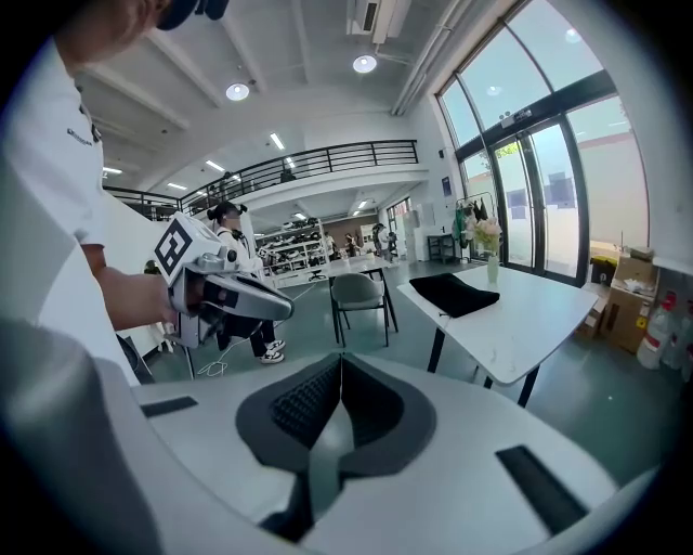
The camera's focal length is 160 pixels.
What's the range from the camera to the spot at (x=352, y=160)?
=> 155.6 in
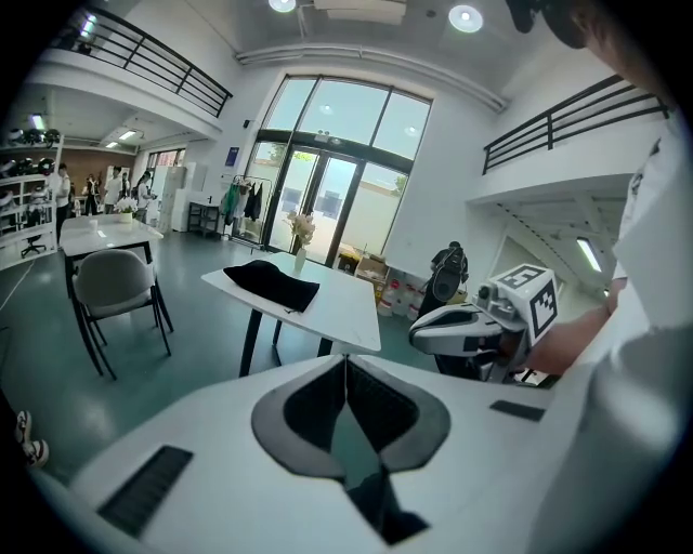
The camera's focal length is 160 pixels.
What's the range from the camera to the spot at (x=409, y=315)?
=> 102.5 in
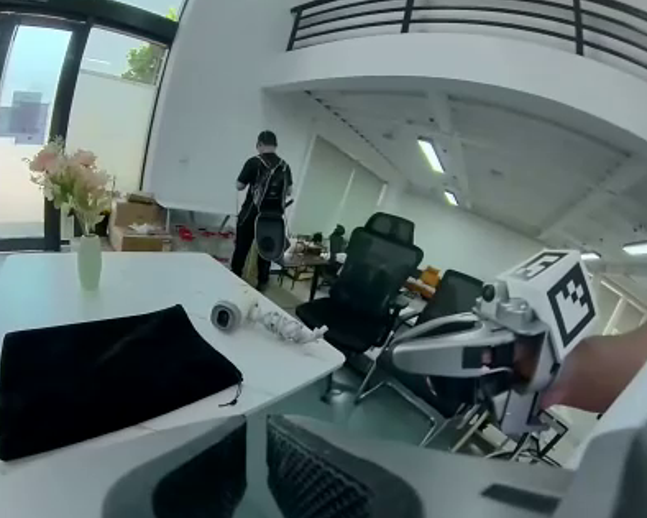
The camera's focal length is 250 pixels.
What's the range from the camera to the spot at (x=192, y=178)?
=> 102.9 in
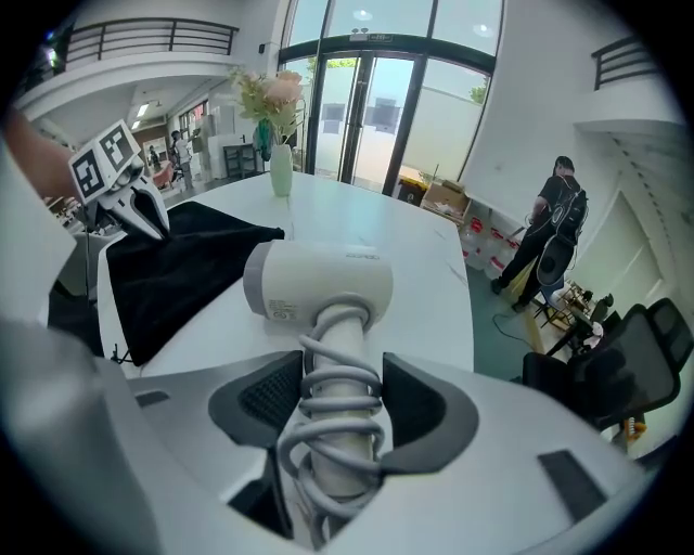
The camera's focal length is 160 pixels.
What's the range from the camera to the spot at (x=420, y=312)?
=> 7.5 in
